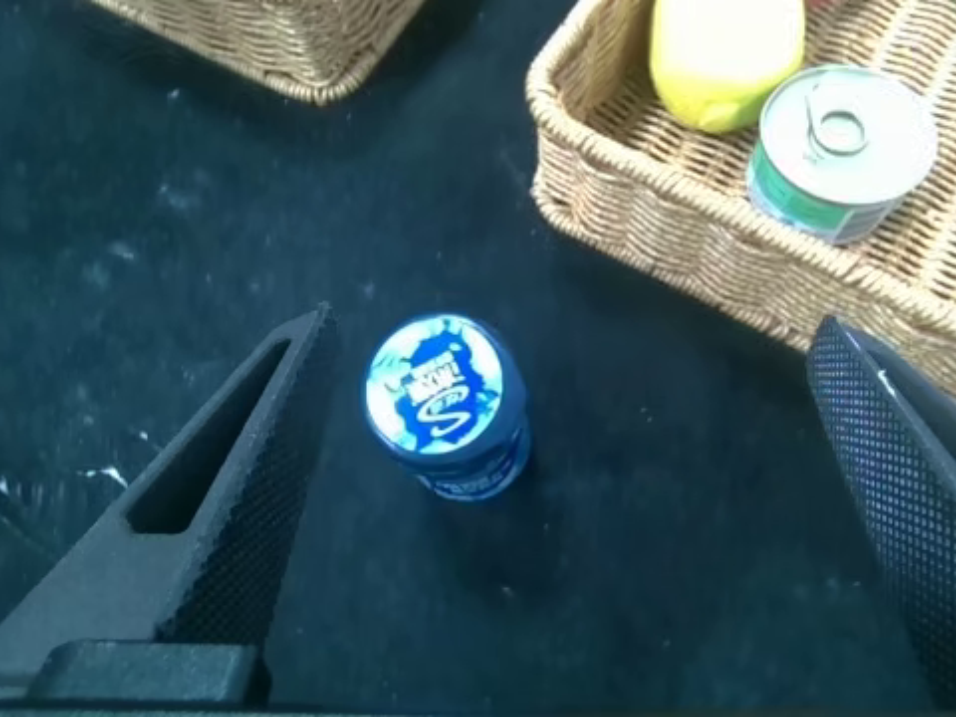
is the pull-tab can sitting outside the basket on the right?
No, the pull-tab can is inside the basket.

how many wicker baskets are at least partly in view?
two

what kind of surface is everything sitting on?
a dark, scuffed flat surface

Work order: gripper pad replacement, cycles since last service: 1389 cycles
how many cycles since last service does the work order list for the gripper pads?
The work order lists 1389 cycles since last service.

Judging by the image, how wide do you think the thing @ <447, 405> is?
approx. 4.4 centimeters

